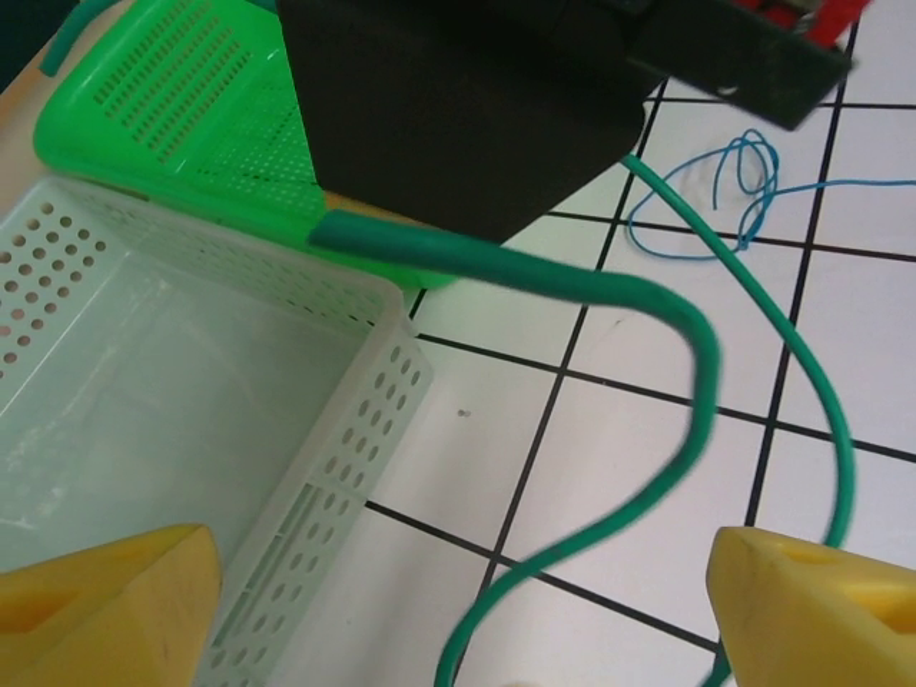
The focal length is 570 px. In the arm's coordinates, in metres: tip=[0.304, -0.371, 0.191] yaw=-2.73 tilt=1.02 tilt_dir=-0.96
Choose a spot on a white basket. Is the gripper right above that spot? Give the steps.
White basket: at (198, 372)
Going straight down, the gripper lands at: (585, 628)
Gap right in the picture ~ -0.237 m
Gap up in the picture ~ 0.156 m
Picture right, in the arm's axes = (cos(yaw), sin(yaw)) = (cos(-2.73), sin(-2.73)) = (-0.916, -0.400)
Picture up, in the arm's axes = (-sin(yaw), cos(yaw)) = (0.400, -0.916)
Move = gap right * picture right + gap up * picture up = -0.237 * (-0.916, -0.400) + 0.156 * (0.400, -0.916) = (0.279, -0.048) m
Goal = tip + move = (0.304, -0.371) + (0.279, -0.048) = (0.583, -0.419) m
Distance to move = sqrt(0.279**2 + (-0.048)**2) = 0.283 m
Lined up (within 0.02 m)? 0.283 >= 0.02, so no
